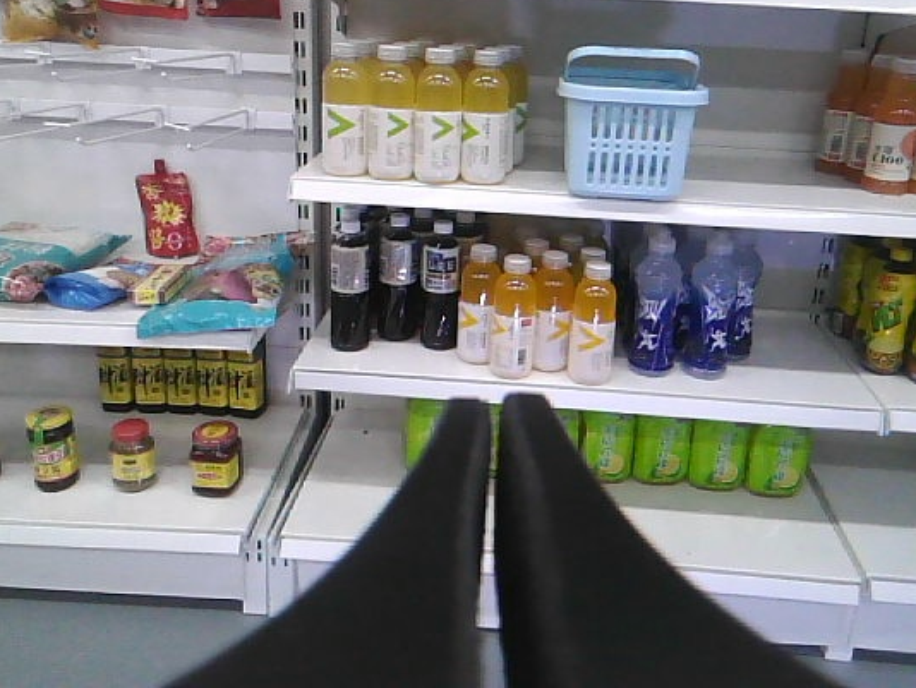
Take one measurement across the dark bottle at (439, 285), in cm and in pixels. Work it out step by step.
Real span ≈ 18.4 cm
Edges: (439, 220), (439, 349)
Apparent span = 349 − 220 = 129 px
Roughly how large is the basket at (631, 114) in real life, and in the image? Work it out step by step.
Real span ≈ 18.4 cm
Edges: (628, 198), (635, 49)
Apparent span = √((635 − 628)² + (198 − 49)²) = 149 px
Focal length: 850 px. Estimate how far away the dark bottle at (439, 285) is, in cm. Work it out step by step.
Distance from the camera = focal length × real span ÷ apparent span = 850 × 18.4 ÷ 129 = 121.2 cm
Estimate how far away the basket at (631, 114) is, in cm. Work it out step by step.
Distance from the camera = focal length × real span ÷ apparent span = 850 × 18.4 ÷ 149 = 105.0 cm
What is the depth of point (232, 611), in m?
1.272
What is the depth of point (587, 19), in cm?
132.0
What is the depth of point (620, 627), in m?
0.066
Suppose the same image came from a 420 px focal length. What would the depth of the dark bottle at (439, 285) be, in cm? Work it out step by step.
Distance from the camera = focal length × real span ÷ apparent span = 420 × 18.4 ÷ 129 = 59.9 cm
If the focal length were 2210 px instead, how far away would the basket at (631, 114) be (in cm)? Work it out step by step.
Distance from the camera = focal length × real span ÷ apparent span = 2210 × 18.4 ÷ 149 = 272.9 cm
